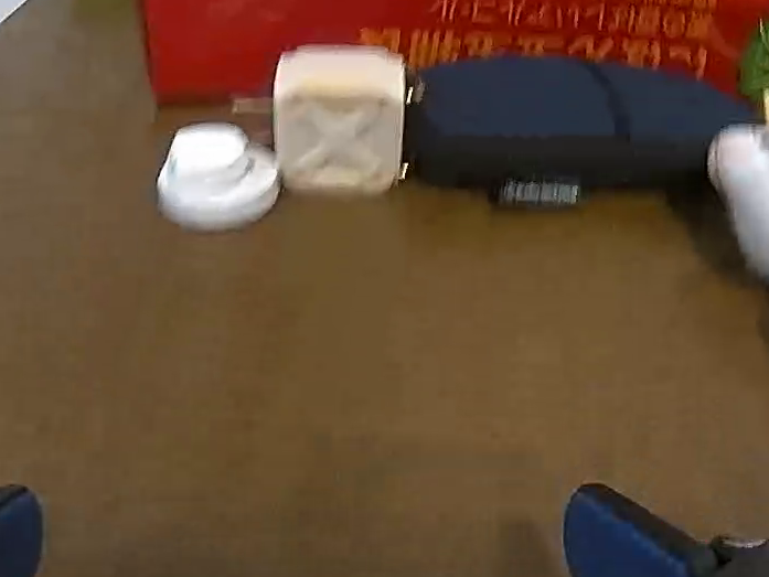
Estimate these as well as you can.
**Which direction should a lid resting on the white jar be shifted in the image to cover the dark blue pouch instead, left or right?
A) right B) left**
A) right

**A puck slides from the dark blue pouch horizontally toward the right border of the image. Will it go over the image's central vertical line?
A) no B) yes**
A) no

**Suppose the white jar is centered in the frame; which way should the camera turn to center the beige block-shaped bottle seen at <340, 134> instead, right or left?
A) right B) left**
A) right

